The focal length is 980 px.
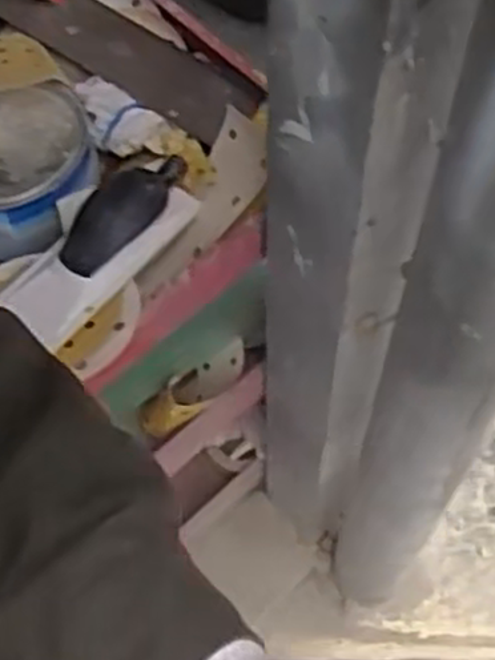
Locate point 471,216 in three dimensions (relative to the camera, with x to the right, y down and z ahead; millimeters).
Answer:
(131, -67, 575)

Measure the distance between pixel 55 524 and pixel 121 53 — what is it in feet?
2.206

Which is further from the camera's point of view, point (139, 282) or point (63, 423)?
point (139, 282)

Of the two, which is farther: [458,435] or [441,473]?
[441,473]

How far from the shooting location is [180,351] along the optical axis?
1.152m

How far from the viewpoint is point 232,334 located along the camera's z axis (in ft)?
3.744

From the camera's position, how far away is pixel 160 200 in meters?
0.829

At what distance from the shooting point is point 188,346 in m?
1.150

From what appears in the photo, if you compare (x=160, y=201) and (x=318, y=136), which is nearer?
(x=318, y=136)

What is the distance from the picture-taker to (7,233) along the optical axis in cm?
85.8

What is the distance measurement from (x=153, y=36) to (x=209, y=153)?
182 millimetres

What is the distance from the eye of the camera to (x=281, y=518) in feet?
4.859

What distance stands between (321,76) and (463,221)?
5.01 inches

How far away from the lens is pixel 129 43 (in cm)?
96.7

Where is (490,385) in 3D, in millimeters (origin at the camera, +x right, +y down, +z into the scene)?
(182, 41, 736)

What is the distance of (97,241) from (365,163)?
0.267 m

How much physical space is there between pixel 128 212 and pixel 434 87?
28.8 centimetres

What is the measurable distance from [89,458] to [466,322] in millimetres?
351

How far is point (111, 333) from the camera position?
808mm

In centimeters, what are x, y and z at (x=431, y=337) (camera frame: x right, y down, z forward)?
(13.5, 0.5, 71.6)

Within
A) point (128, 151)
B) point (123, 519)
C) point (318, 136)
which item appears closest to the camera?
point (123, 519)

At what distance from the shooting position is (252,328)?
1137mm

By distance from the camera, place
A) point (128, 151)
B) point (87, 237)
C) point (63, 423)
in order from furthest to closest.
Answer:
point (128, 151)
point (87, 237)
point (63, 423)
